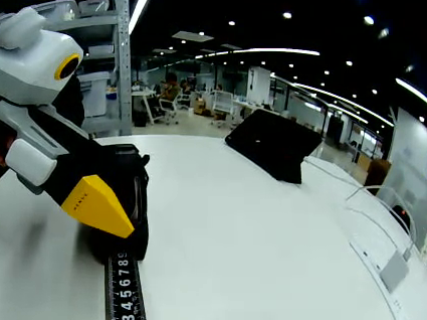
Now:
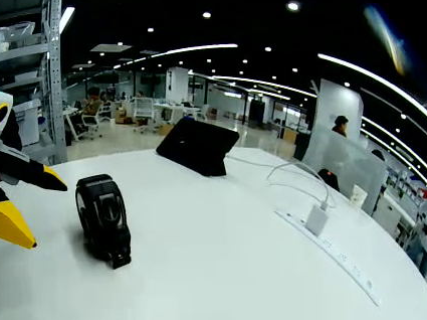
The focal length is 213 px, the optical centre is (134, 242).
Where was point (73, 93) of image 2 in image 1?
[153, 76]
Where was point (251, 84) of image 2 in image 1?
[332, 98]
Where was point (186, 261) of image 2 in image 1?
[224, 291]
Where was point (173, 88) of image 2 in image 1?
[254, 87]
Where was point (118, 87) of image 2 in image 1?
[199, 77]
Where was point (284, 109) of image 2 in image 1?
[362, 132]
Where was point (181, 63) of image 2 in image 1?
[263, 64]
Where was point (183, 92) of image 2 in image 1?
[264, 93]
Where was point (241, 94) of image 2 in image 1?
[321, 107]
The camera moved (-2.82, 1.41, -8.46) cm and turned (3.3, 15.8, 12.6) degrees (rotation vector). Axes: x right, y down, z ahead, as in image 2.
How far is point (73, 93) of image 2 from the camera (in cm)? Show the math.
Match in image 1: (153, 76)
Lens distortion: too large to triangulate
Estimated depth ≈ 451.6 cm
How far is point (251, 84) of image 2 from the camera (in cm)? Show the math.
Match in image 1: (332, 98)
Lens distortion: too large to triangulate
Estimated depth ≈ 401.4 cm
